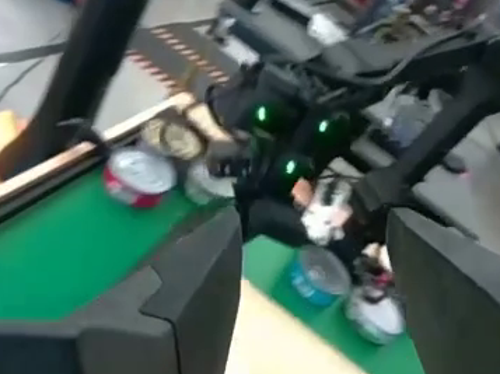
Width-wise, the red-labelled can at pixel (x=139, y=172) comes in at 87 millimetres.
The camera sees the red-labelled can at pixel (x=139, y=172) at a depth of 597 millimetres.
